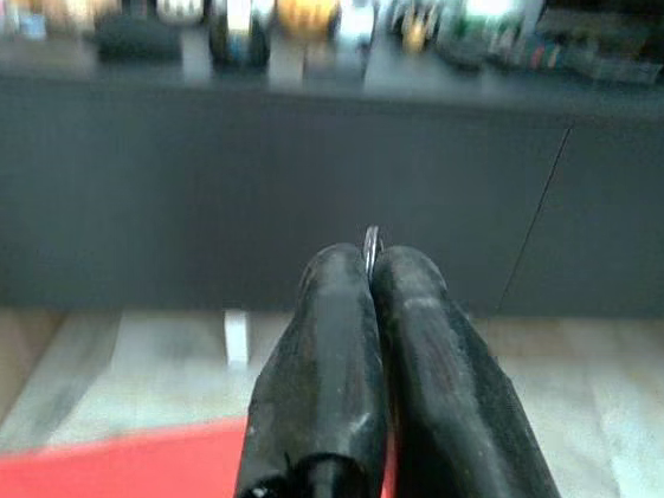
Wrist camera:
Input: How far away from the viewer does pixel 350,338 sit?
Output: 2.4 inches
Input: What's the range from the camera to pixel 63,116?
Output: 21.0 inches
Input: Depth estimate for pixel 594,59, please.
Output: 27.3 inches
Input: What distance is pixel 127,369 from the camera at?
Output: 35.1 inches
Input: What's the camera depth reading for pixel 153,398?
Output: 33.3 inches
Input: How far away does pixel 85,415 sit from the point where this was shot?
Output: 31.7 inches
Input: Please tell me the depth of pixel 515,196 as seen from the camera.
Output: 24.9 inches
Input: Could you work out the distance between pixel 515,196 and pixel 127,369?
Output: 29.3 inches
